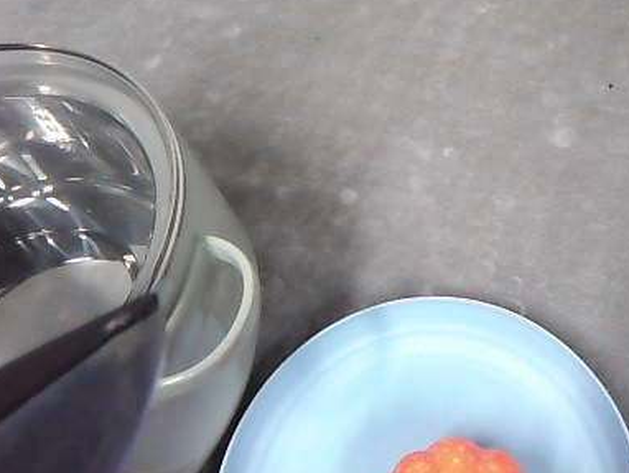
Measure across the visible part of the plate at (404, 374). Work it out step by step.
True size ≈ 19.0 cm
Edges: (236, 432), (628, 432)
Size in the image = 628 − 236 = 392 px
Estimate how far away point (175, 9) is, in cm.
60.7
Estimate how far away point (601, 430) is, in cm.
36.1
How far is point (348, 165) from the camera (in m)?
0.49
